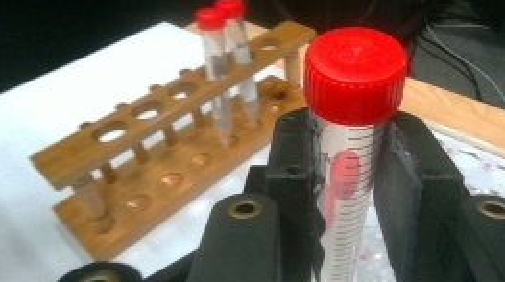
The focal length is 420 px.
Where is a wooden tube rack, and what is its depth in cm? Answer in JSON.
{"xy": [131, 194], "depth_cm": 32.2}
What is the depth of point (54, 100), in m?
0.457
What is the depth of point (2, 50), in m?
0.988
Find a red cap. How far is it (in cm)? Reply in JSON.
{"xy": [354, 56], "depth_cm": 7.1}
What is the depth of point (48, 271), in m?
0.289
